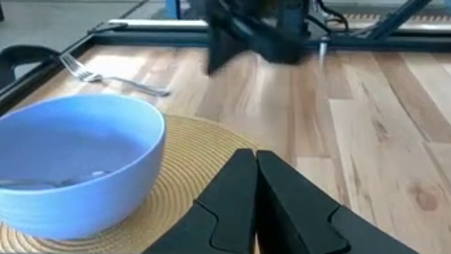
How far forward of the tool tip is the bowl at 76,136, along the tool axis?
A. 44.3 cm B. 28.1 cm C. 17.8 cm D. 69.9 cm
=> B
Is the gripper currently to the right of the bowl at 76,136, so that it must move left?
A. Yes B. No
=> A
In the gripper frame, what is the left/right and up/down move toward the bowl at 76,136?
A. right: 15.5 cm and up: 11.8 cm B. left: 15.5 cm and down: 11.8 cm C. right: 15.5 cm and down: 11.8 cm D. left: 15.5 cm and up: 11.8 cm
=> B
